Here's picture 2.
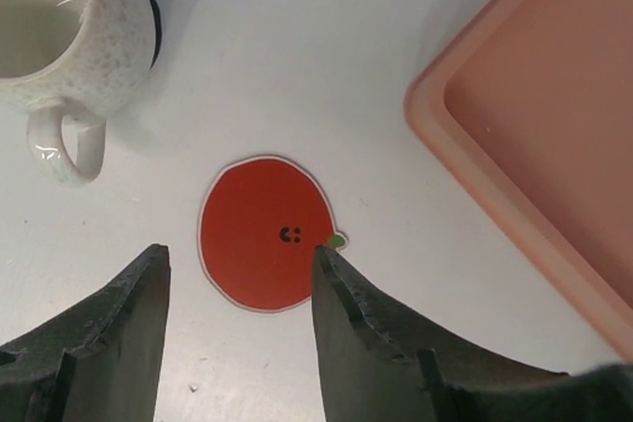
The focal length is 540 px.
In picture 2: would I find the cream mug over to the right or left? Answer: Left.
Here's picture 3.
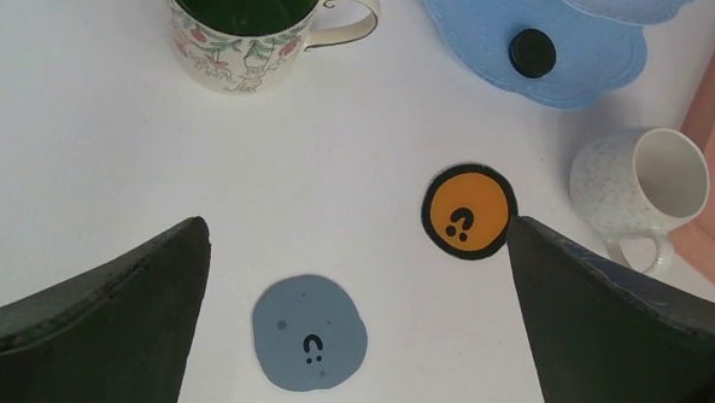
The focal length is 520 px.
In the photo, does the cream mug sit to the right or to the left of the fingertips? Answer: Right.
